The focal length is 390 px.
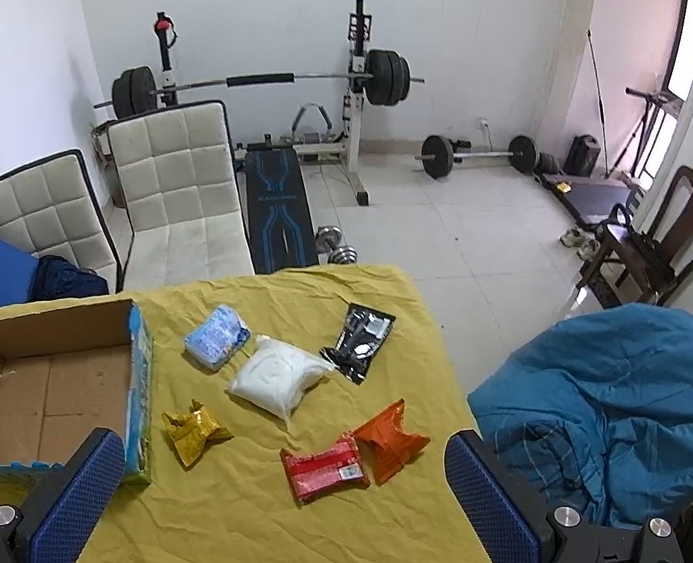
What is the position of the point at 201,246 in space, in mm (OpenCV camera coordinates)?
(-463, -120, 1186)

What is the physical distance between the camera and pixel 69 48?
1.306m

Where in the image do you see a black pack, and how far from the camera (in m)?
[362, 338], 0.616 m

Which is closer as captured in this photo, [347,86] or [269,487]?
[269,487]

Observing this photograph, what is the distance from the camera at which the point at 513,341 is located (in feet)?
5.155

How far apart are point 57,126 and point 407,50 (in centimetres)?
192.0

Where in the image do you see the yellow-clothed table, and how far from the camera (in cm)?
(261,524), 42.6 cm

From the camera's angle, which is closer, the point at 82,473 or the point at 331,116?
the point at 82,473

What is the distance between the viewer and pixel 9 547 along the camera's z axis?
4.4 centimetres

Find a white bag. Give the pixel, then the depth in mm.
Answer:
(277, 379), 526 mm

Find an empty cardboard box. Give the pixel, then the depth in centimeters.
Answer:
[47, 392], 48.8 centimeters

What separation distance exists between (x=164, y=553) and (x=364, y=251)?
158.8 centimetres

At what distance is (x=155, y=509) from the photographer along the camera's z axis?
409 millimetres

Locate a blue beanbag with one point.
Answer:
[608,398]

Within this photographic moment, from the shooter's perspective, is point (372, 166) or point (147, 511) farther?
point (372, 166)

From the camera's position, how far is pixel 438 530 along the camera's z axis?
43.6 cm

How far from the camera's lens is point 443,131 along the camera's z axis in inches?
97.46

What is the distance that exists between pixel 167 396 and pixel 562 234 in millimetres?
2359

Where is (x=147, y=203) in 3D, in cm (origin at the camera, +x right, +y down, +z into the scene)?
(-66.7, -28.3, 117.6)

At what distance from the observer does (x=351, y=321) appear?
2.091ft

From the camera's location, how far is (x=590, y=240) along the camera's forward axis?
6.563ft

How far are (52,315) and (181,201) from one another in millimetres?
822

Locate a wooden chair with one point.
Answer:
(664,247)
